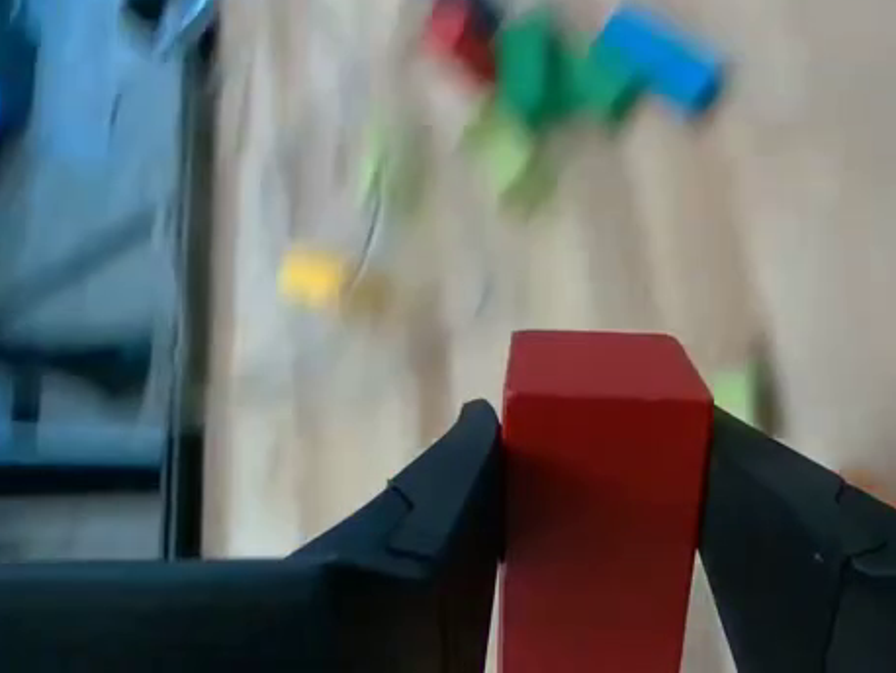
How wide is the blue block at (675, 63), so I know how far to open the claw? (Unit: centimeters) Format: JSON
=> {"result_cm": 3}
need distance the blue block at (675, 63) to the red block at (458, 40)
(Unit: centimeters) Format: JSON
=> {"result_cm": 12}
